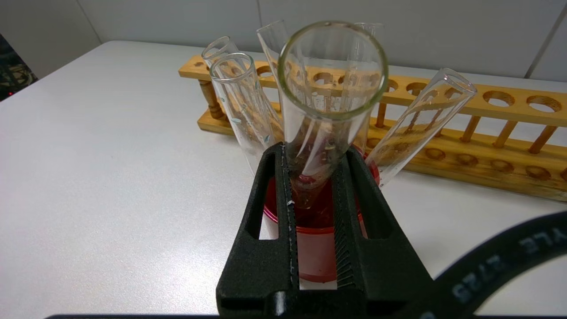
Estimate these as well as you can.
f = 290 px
What is the depth value of pixel (178, 81)?
Options: 11.0 centimeters | 48.8 centimeters | 103.0 centimeters | 23.1 centimeters
=> 48.8 centimeters
Going by depth from the camera, is pixel (182, 190) the nearer one relative to pixel (515, 303)?
Options: Yes | No
=> No
how far apart pixel (27, 103) and pixel (33, 161)
Options: 19.0 centimeters | 37.4 centimeters
=> 19.0 centimeters
Seen from the camera, which is farther off, pixel (33, 161) or pixel (112, 238)?
Options: pixel (33, 161) | pixel (112, 238)
=> pixel (33, 161)
What's the depth to pixel (27, 103)?
Options: 27.3 centimeters | 48.2 centimeters | 85.1 centimeters
=> 48.2 centimeters
